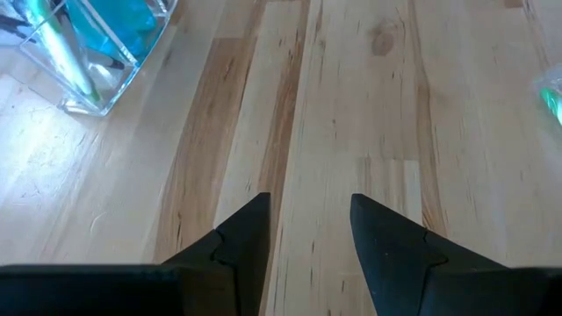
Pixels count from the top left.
Relative to the gripper, the station at pixel (92, 53) is on the left.
The station at pixel (92, 53) sits 248 mm from the camera.
